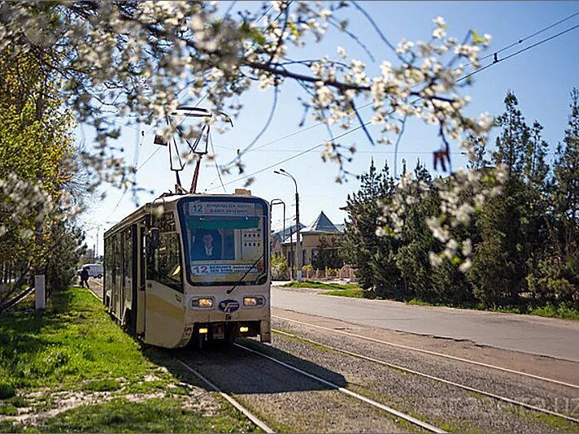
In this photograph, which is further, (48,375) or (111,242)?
(111,242)

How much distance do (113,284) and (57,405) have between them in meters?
11.7

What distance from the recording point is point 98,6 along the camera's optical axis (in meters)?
6.08

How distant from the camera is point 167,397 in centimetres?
930

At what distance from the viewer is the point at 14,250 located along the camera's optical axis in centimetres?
1194

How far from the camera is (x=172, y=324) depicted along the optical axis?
1221cm

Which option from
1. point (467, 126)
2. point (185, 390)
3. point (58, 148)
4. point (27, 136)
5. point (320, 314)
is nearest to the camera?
point (467, 126)

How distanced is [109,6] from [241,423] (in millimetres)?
4731

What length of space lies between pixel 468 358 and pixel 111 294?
12.2 metres

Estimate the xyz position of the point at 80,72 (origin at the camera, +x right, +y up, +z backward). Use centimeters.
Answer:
(-193, 134, -636)

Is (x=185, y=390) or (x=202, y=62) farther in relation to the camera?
(x=185, y=390)

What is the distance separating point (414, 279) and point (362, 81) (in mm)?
29134

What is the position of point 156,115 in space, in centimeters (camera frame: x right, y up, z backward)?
(-98, 75, -509)

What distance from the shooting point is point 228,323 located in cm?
1239

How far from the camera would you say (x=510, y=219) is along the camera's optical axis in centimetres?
2532

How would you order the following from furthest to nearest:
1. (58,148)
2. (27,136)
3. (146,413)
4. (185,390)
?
(58,148)
(27,136)
(185,390)
(146,413)

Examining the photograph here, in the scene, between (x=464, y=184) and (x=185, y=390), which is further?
(x=185, y=390)

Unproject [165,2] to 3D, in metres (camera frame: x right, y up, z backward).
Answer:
(-0.83, 1.44, -4.61)

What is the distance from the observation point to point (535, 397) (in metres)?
9.07

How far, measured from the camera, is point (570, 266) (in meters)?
22.5

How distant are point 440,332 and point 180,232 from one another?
364 inches

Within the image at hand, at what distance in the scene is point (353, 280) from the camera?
2215 inches

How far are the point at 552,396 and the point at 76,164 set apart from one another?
6.78m
